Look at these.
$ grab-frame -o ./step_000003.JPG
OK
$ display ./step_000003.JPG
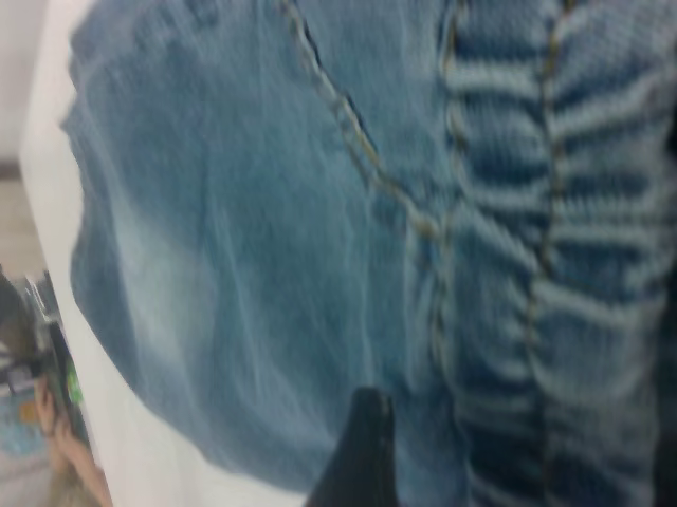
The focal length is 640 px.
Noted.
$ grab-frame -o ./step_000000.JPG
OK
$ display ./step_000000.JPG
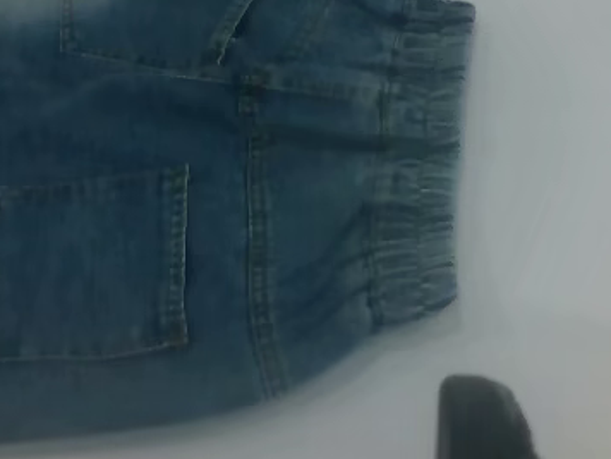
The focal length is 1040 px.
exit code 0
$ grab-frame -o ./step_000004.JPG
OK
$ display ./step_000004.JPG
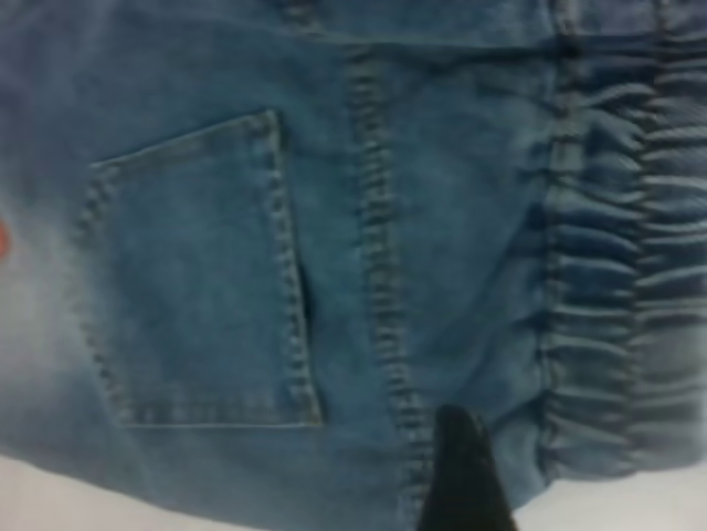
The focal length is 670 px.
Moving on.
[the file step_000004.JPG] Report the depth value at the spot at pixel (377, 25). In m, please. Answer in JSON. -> {"value_m": 0.20}
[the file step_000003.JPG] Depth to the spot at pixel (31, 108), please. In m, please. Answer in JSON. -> {"value_m": 0.78}
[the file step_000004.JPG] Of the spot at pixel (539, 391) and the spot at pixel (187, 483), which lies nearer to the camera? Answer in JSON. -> {"value": "spot at pixel (539, 391)"}
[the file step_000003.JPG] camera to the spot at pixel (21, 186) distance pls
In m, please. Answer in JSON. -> {"value_m": 1.05}
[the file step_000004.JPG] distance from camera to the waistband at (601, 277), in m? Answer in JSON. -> {"value_m": 0.17}
